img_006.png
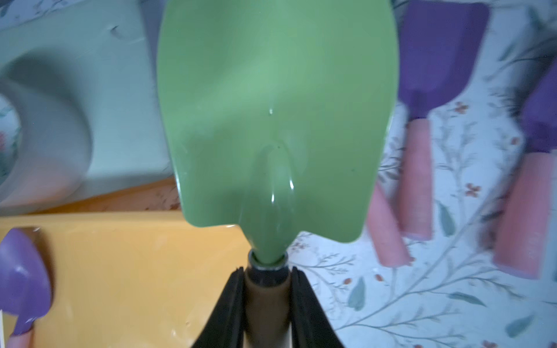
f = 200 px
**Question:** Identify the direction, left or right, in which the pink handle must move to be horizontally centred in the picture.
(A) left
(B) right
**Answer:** (A) left

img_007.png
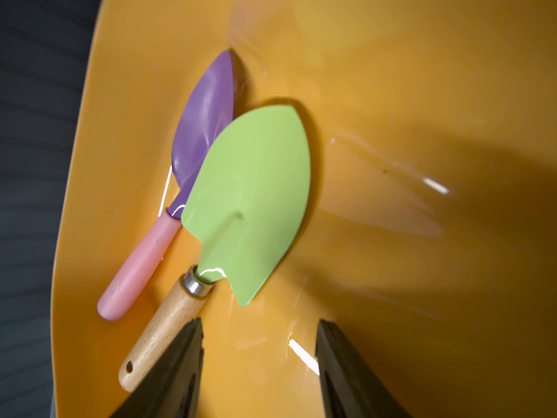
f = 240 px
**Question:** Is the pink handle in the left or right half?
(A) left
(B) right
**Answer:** (A) left

